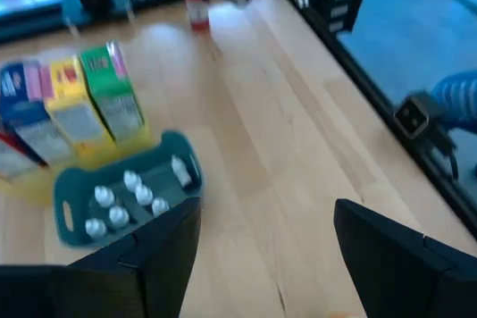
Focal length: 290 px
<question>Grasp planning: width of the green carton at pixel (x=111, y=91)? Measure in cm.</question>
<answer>4.0 centimeters</answer>
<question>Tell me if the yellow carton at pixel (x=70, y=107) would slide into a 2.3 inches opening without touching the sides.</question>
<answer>Yes</answer>
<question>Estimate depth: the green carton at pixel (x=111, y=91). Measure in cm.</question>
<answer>29.4 centimeters</answer>
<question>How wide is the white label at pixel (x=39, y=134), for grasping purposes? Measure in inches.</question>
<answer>2.1 inches</answer>
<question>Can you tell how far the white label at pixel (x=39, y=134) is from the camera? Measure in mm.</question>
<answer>299 millimeters</answer>
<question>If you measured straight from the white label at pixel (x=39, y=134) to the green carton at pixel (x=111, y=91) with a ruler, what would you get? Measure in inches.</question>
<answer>3.5 inches</answer>
